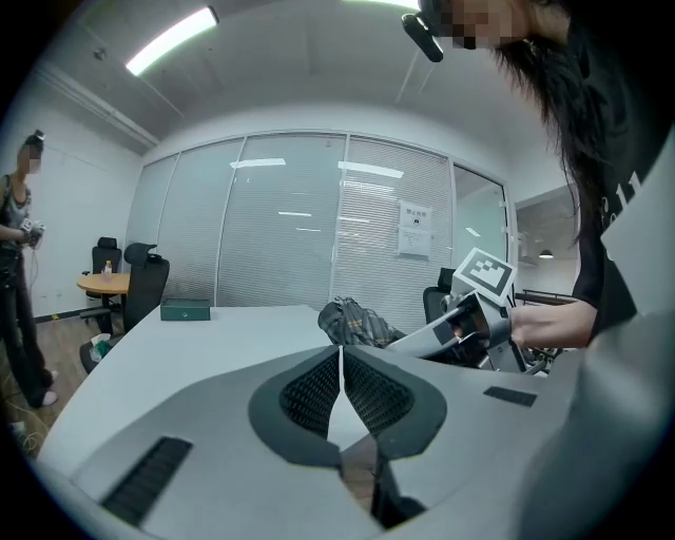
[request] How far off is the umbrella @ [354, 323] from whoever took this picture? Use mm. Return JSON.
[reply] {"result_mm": 158}
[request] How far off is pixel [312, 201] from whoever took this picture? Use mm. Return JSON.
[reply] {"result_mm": 1288}
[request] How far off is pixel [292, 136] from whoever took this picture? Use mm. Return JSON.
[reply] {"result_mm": 1278}
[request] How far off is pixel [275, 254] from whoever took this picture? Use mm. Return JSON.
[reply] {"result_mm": 1287}
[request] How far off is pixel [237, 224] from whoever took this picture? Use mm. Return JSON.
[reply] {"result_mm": 1278}
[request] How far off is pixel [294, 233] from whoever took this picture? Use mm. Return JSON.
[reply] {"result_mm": 1288}
